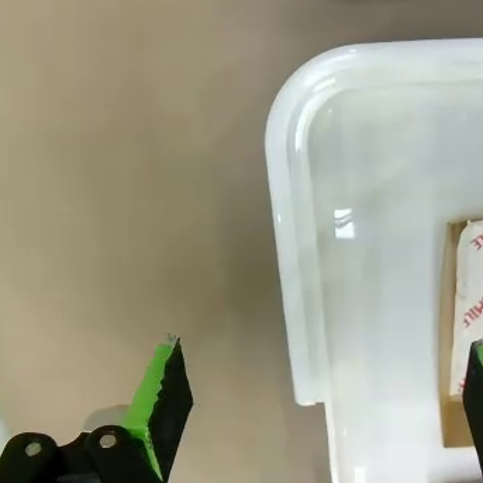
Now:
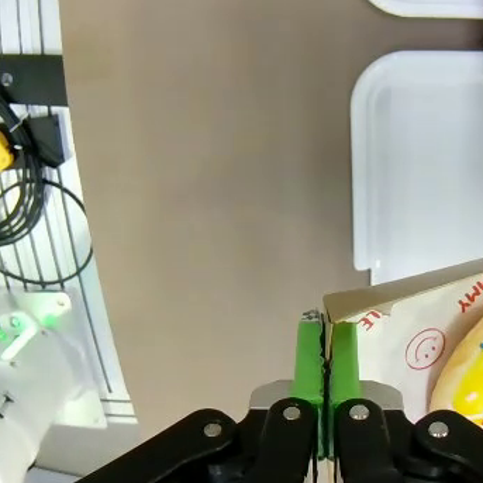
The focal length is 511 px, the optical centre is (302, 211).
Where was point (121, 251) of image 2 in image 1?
[1, 349]
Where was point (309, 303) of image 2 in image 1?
[244, 435]
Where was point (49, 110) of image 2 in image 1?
out of view
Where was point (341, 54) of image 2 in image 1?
[254, 60]
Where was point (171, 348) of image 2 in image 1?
hidden
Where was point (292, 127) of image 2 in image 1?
[187, 183]
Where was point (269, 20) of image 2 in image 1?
[142, 18]
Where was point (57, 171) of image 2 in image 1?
out of view
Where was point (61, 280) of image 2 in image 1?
out of view
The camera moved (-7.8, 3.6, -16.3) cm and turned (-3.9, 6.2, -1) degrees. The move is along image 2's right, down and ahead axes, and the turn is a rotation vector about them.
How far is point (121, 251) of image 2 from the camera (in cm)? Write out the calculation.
Match in image 1: (1, 349)
Lens distortion: too large to triangulate
Estimated depth ≈ 45.0 cm
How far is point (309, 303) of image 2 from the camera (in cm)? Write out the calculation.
Match in image 1: (244, 435)
Lens distortion: too large to triangulate
Estimated depth ≈ 46.8 cm
